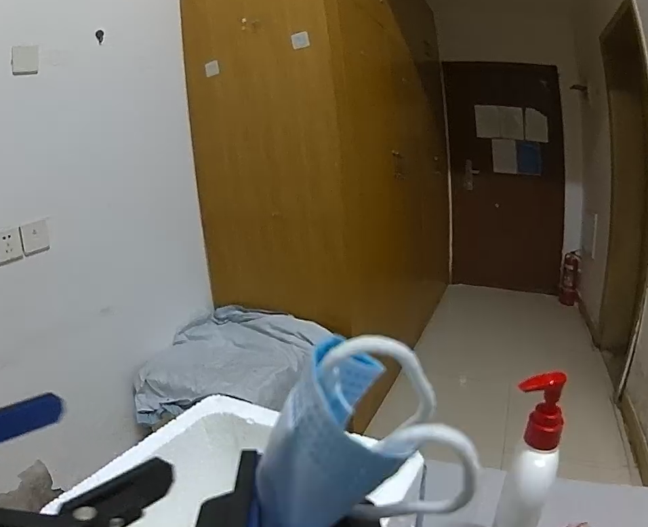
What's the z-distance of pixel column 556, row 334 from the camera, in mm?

2522 millimeters

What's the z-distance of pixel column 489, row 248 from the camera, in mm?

3506 millimeters

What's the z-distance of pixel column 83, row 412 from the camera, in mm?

1038 millimeters

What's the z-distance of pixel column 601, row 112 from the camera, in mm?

2209 millimeters

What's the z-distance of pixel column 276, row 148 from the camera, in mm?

1362 millimeters

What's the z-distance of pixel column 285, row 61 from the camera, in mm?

1271 millimeters

